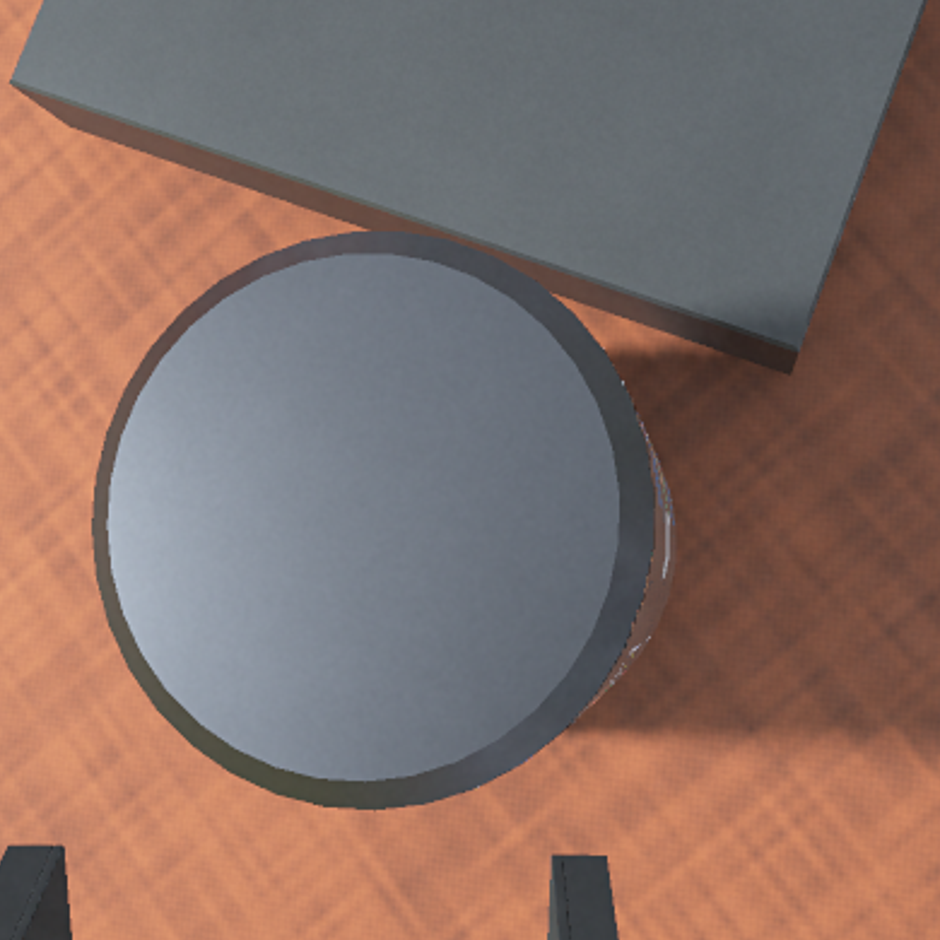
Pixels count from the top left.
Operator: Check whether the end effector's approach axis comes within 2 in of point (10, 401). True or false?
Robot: False
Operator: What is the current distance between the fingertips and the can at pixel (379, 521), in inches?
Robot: About 3.1 in straight-line.
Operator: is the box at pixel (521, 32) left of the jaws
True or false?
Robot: False
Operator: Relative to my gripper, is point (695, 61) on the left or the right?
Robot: I'm going with right.
